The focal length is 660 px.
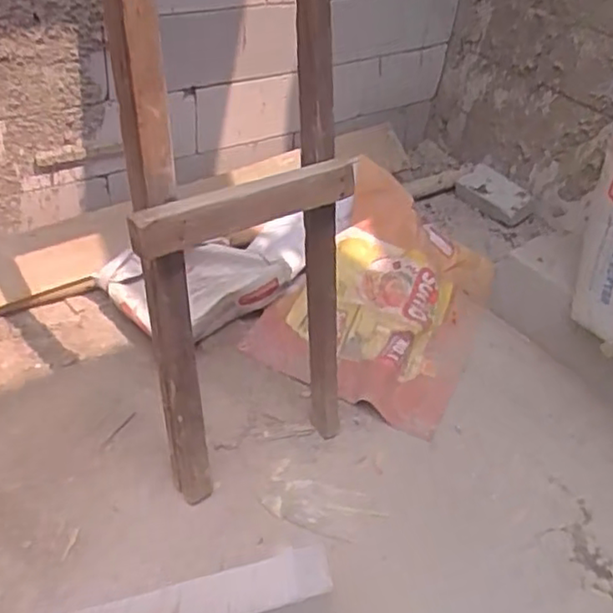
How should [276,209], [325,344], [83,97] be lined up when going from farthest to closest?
[83,97] → [325,344] → [276,209]

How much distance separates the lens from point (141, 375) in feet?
4.876

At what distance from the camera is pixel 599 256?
138.7 cm

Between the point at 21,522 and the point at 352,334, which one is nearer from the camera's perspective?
the point at 21,522

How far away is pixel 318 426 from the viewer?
1.410m

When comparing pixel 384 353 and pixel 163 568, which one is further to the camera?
pixel 384 353

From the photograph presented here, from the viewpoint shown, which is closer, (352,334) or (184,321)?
(184,321)

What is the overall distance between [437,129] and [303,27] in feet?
4.093

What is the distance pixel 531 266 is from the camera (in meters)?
1.691

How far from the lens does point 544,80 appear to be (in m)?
1.987

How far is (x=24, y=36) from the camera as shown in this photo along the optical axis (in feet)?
4.513

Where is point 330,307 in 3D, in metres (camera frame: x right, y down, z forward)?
(0.046, 0.001, 1.253)

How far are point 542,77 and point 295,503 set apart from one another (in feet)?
4.990

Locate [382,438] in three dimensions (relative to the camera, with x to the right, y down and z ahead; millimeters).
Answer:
(161, 276, 1413)

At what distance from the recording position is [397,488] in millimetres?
1316

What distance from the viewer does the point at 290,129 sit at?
6.453ft

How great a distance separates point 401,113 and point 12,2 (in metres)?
1.220

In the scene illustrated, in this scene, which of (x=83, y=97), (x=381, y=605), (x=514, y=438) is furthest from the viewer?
(x=83, y=97)

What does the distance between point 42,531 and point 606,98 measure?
175.4cm

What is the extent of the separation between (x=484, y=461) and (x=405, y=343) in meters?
0.328

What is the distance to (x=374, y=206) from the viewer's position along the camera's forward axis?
6.020ft

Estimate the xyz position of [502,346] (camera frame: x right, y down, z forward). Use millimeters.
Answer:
(491, 98, 1654)

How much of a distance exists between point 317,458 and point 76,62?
101.9 centimetres
